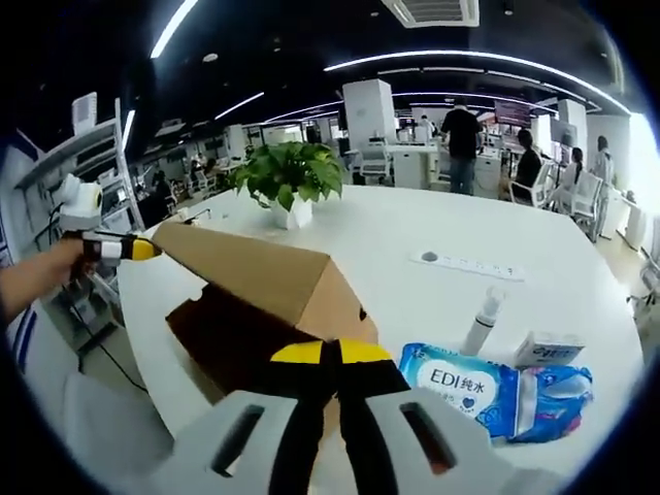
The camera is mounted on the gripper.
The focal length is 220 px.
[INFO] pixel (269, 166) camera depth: 0.552 metres
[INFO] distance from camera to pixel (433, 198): 0.849 metres
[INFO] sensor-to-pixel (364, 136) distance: 5.052 metres
